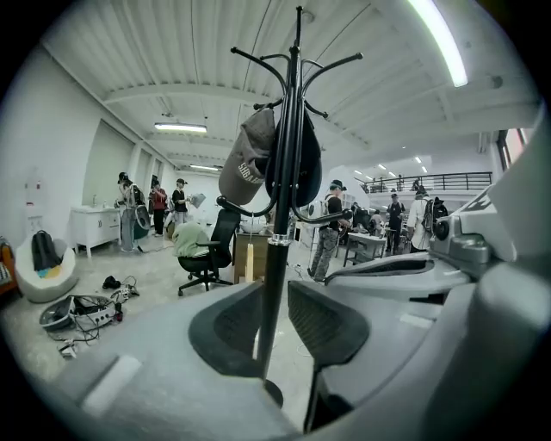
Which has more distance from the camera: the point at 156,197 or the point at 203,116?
The point at 156,197
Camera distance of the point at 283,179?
0.28 metres
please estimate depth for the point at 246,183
0.32 metres
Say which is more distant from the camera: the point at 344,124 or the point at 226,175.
The point at 344,124
